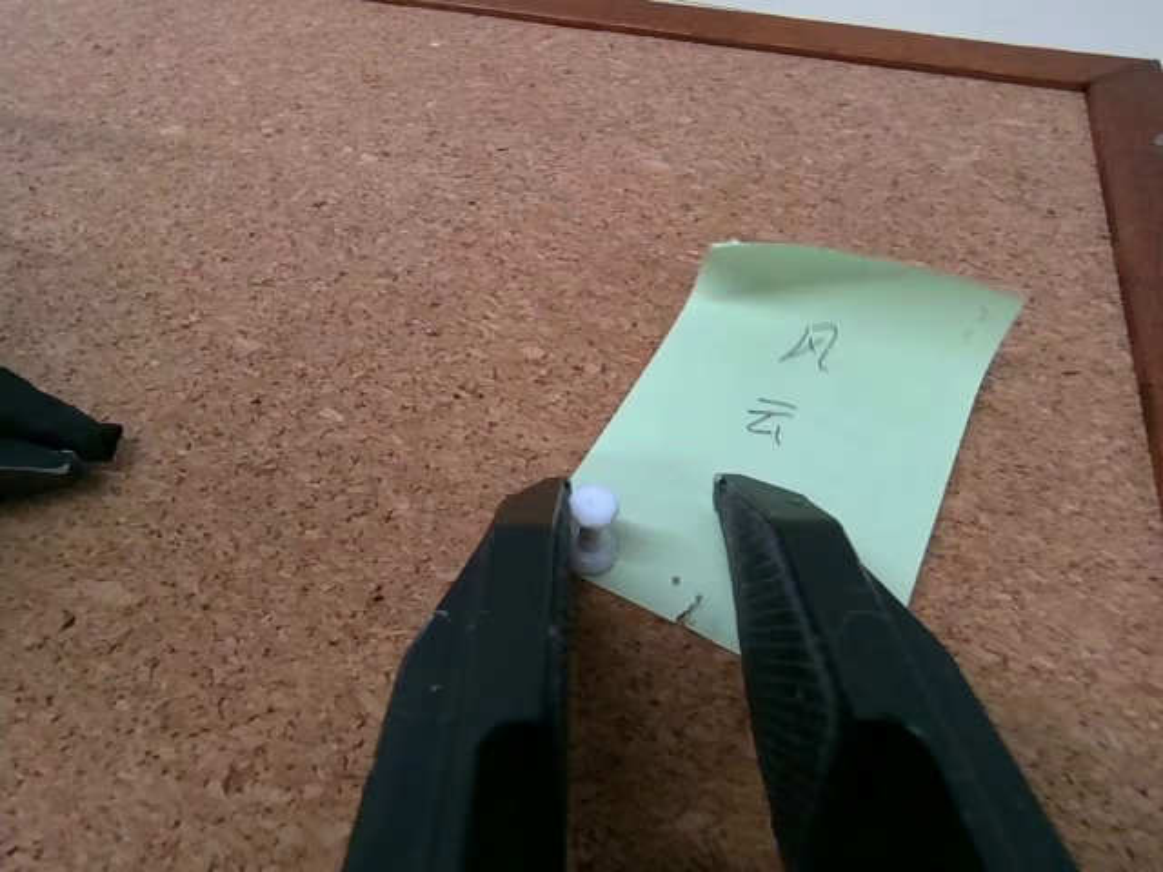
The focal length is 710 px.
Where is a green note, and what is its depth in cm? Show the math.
Position in the image: (813, 371)
Endpoints: (637, 383), (941, 499)
Apparent size = sqrt((941 - 637)**2 + (499 - 383)**2) = 325 px
Physical size ~ 5.1 cm
Depth = focal length * physical size / apparent size = 710 * 5.1 / 325 = 11.1 cm
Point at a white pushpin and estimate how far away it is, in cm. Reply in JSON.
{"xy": [591, 504], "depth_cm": 9.3}
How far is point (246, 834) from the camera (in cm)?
8.2
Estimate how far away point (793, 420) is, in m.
0.116
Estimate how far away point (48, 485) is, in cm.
10.9
